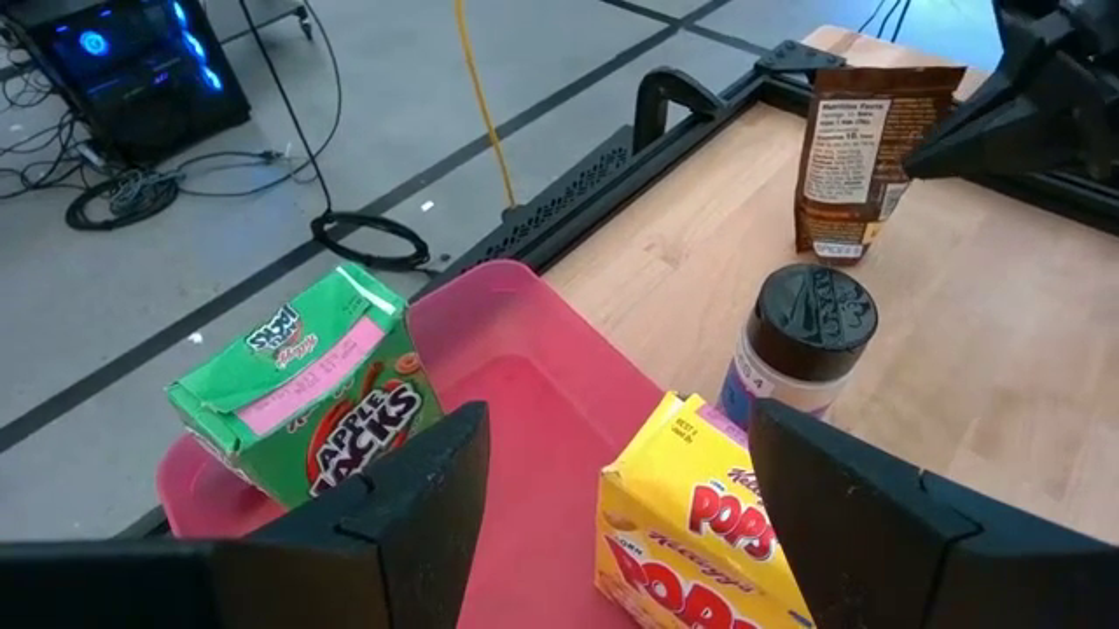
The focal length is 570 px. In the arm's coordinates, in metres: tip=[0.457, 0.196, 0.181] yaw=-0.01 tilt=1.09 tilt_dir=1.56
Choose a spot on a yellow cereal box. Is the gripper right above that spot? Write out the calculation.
Yellow cereal box: pixel (701, 542)
Spot straight below the gripper: below the picture
Gap right in the picture ≈ 0.027 m
Gap up in the picture ≈ -0.002 m
Picture right, in the arm's axes = (cos(yaw), sin(yaw)) = (cos(-0.01), sin(-0.01)) = (1.000, -0.010)
Picture up, in the arm's axes = (-sin(yaw), cos(yaw)) = (0.010, 1.000)
Move = gap right × picture right + gap up × picture up = 0.027 × (1.000, -0.010) + (-0.002) × (0.010, 1.000) = (0.027, -0.002) m
Target = tip + move = (0.457, 0.196) + (0.027, -0.002) = (0.484, 0.194) m
Distance to move = √(0.027² + (-0.002)²) = 0.027 m
Lined up (within 0.02 m)? 0.027 ≥ 0.02, so no
